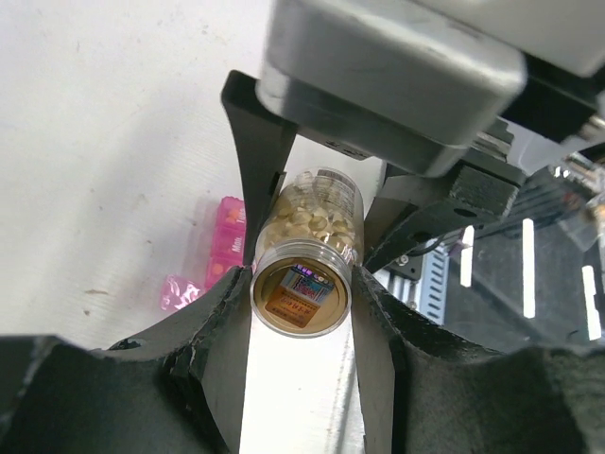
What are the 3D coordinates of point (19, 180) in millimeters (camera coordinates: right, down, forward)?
(-222, -40, 287)

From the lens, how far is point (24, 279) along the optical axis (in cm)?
26.9

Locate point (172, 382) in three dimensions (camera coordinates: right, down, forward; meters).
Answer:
(-0.021, 0.025, 0.060)

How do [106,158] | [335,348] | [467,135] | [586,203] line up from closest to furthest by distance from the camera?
1. [467,135]
2. [106,158]
3. [335,348]
4. [586,203]

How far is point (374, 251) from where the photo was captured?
0.564 feet

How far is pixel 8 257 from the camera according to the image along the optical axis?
0.269 metres

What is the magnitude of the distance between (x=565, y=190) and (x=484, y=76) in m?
0.795

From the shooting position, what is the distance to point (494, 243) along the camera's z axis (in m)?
0.543

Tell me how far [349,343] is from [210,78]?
12.48 inches

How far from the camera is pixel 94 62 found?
0.343 m

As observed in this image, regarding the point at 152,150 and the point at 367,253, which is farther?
the point at 152,150

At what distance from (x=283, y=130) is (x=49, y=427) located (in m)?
0.101

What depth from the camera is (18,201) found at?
0.927 feet

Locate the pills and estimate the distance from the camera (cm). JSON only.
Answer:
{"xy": [306, 217], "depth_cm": 16.4}

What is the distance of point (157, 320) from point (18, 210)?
0.135 m

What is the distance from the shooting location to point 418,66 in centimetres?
5.6

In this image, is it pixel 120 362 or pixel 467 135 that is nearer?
pixel 120 362

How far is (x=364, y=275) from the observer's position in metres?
0.130
